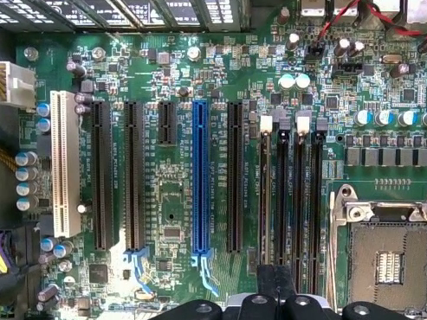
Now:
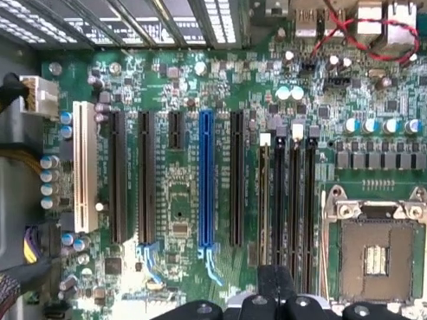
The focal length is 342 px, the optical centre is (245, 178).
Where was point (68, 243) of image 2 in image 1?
[48, 249]
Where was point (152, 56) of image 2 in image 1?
[139, 40]
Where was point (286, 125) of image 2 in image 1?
[290, 117]
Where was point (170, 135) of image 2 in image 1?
[160, 128]
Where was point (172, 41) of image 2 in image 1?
[162, 23]
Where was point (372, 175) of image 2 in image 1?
[385, 173]
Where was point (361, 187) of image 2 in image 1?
[373, 186]
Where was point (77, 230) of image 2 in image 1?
[57, 235]
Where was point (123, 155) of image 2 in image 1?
[108, 150]
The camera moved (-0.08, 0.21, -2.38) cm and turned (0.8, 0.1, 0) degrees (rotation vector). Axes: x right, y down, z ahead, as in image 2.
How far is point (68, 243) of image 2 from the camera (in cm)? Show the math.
Same point in image 1: (48, 249)
Lens distortion: small
With the camera's turn undone = (48, 249) rotated by (-0.8, -0.1, 0) degrees = (47, 254)
Shift in x = 47 - 68 = -21 px
Pixels from centre = 47 - 245 = -198 px
Depth = (focal length × move right - pixels from centre × move ahead) / shift = (342 × (-0.08) - (-198) × (-2.38)) / (-21) = (-27.36 - 471.24) / (-21) = -498.6 / (-21) = 23.7 cm
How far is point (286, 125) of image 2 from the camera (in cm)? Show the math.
Same point in image 1: (290, 117)
Lens distortion: small
With the camera's turn undone = (290, 117) rotated by (-0.8, -0.1, 0) degrees = (289, 122)
Shift in x = 289 - 286 = 3 px, too small to triangulate
Depth by eye ≈ 22.0 cm
